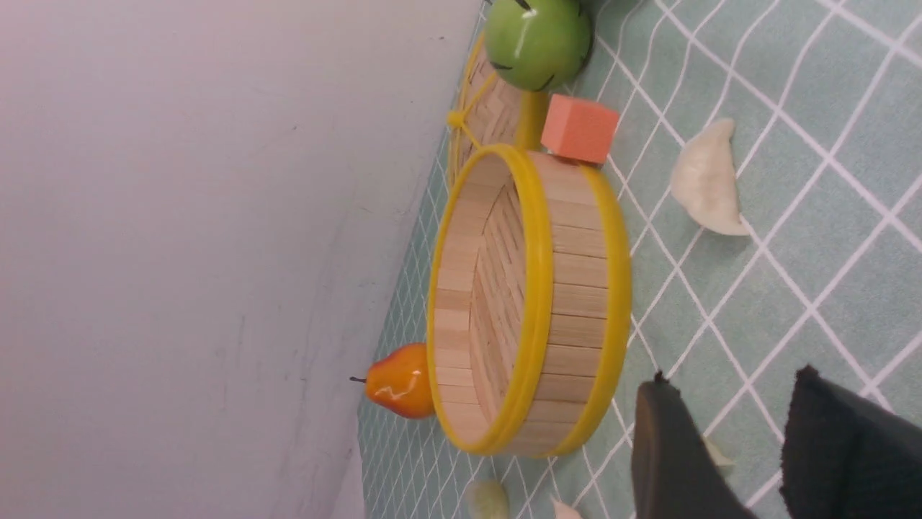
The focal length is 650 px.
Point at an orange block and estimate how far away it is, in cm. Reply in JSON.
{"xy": [580, 123], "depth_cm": 42.3}
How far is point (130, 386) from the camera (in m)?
1.043
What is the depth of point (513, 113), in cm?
55.4
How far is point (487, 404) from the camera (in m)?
0.519
